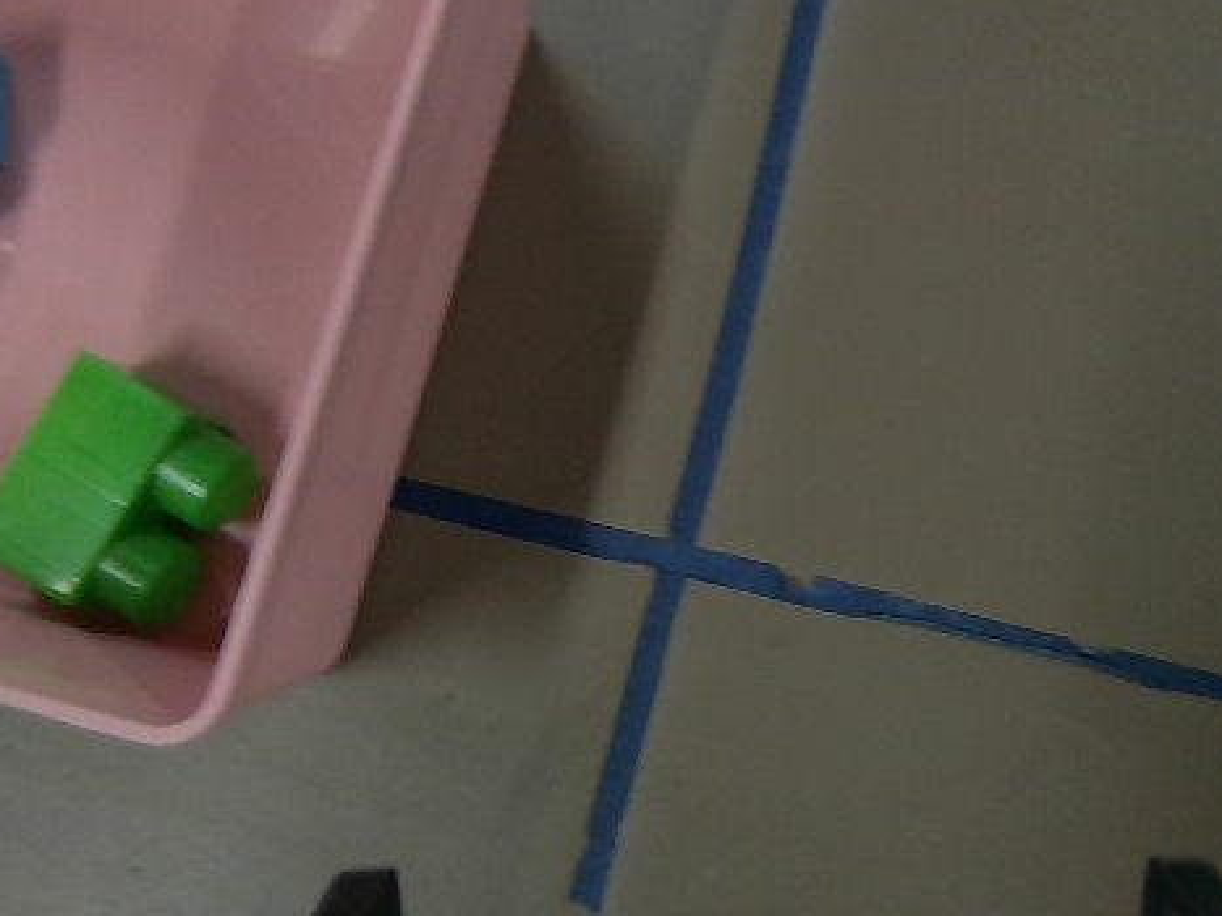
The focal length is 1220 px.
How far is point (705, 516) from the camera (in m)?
0.365
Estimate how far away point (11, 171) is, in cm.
39.0
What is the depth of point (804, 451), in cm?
36.6
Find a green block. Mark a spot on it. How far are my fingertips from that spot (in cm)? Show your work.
Where the fingertips would meet: at (764, 893), depth ≈ 16.0 cm
Green block: at (98, 506), depth ≈ 34.0 cm
Ahead = object depth − fingertip depth = 34.0 − 16.0 = 18.0 cm
Right of the fingertips ≈ -17.3 cm
Down from the fingertips ≈ -4.3 cm
Straight-line distance = √(ahead² + right² + down²) = √(18.0² + (-17.3)² + (-4.3)²) = 25.3 cm
